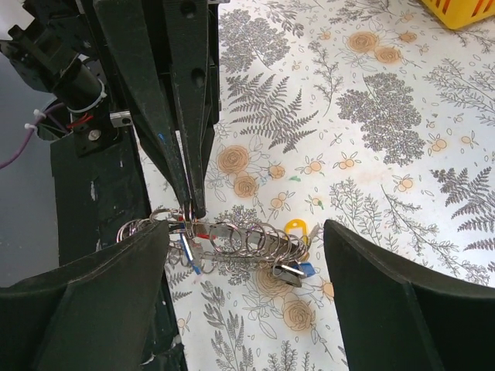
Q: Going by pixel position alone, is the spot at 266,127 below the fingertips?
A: No.
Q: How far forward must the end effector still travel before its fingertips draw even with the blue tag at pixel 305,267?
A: Around 0.048 meters.
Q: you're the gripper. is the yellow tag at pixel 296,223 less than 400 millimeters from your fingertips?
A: Yes.
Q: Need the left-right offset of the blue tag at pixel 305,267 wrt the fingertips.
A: 0.056 meters right.
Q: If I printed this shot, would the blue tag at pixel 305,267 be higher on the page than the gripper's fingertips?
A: No.
